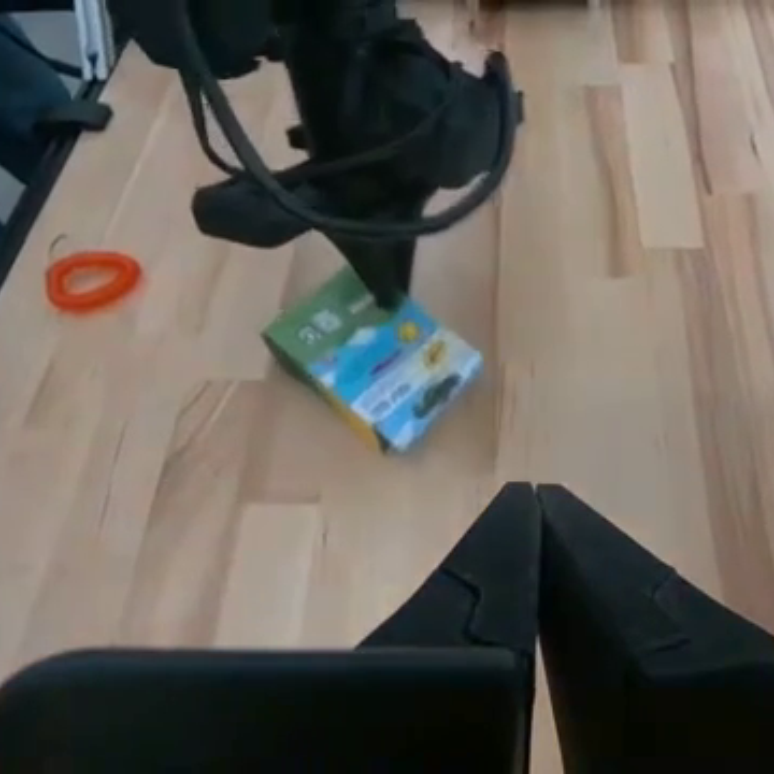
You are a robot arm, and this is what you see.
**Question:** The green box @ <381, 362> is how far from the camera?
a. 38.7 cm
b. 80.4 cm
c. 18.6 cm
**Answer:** a. 38.7 cm

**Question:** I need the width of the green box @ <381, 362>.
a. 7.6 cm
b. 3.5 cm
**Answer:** a. 7.6 cm

